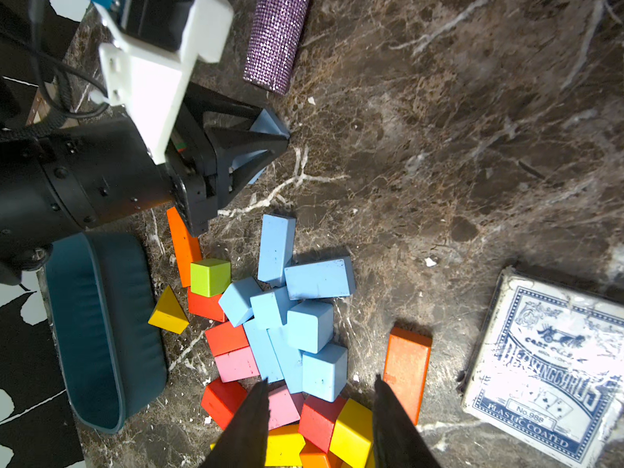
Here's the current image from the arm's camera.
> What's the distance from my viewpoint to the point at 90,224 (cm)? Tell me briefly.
The z-distance from the camera to the point at 90,224 is 16.6 cm.
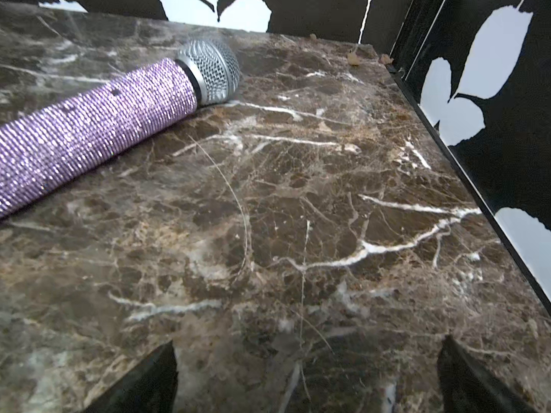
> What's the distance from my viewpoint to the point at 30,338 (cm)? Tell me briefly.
The z-distance from the camera to the point at 30,338 is 13.4 cm.
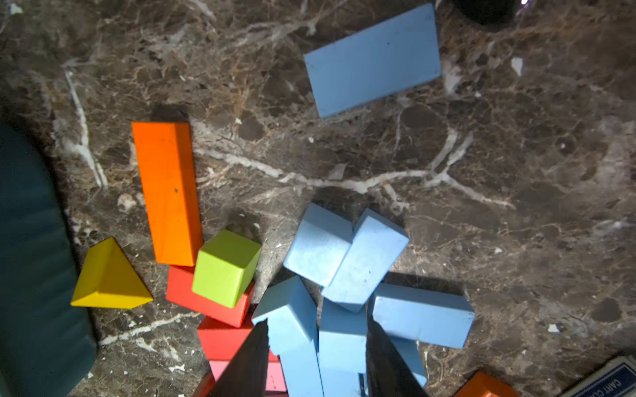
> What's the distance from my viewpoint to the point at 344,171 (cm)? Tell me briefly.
The z-distance from the camera to the point at 344,171 is 13.8 cm.
